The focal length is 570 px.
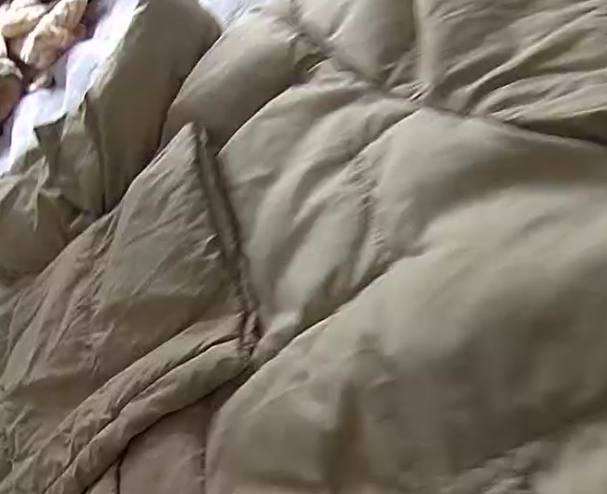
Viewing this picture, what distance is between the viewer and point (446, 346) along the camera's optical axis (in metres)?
0.145

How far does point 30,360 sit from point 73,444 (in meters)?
0.073

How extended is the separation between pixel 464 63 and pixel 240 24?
15.9cm

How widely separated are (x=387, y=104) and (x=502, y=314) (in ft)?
0.354

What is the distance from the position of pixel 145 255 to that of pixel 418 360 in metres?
0.160

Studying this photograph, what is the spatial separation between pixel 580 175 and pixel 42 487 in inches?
11.26

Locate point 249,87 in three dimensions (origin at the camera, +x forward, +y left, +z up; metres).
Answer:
(0.279, 0.029, 0.081)

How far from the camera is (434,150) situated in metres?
0.182

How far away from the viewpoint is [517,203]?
15.5 centimetres

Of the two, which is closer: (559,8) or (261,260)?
(559,8)

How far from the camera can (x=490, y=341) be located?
138 mm

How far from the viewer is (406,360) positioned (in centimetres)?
15.1

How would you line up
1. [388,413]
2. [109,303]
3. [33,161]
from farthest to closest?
[33,161], [109,303], [388,413]

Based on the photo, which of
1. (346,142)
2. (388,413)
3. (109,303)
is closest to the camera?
(388,413)

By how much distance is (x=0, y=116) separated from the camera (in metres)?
0.794

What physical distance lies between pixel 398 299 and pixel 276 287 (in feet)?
0.215

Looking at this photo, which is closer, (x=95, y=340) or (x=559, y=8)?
(x=559, y=8)

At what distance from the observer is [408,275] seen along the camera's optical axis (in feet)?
0.542

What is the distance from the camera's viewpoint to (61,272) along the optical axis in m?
0.316

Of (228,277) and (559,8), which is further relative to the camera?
(228,277)

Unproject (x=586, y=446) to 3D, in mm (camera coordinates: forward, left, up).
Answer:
(117, -67, -46)

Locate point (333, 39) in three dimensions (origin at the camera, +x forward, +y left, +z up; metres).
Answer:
(0.254, -0.009, 0.097)

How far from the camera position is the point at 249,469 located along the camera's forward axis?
0.594ft
